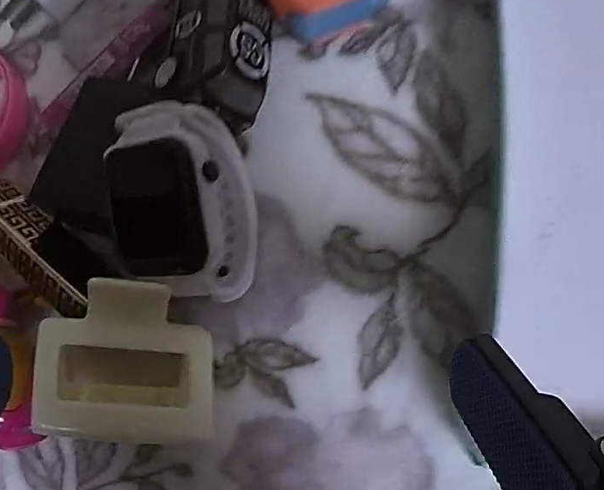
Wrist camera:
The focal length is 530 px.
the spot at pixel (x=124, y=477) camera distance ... 16 cm
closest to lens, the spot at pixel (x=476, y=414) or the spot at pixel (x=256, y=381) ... the spot at pixel (x=476, y=414)
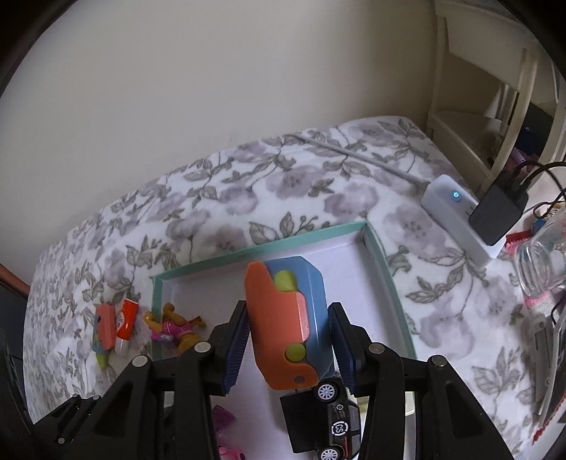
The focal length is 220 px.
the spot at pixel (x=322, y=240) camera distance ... 21 cm
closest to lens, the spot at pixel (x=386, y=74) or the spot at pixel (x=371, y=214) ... the spot at pixel (x=371, y=214)
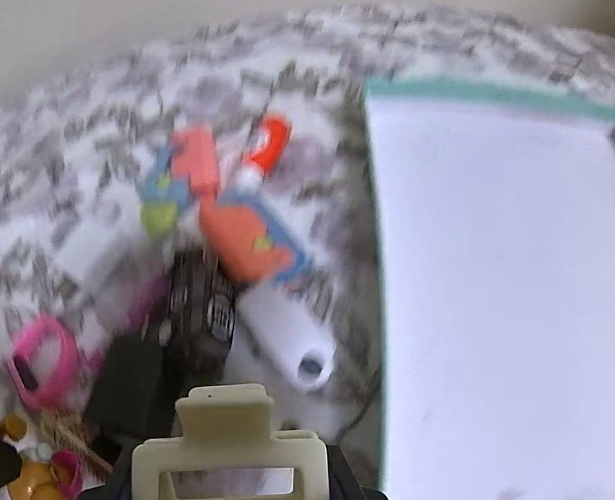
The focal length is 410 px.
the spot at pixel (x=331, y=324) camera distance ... 21 cm
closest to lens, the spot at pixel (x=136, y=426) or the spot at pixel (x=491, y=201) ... the spot at pixel (x=136, y=426)
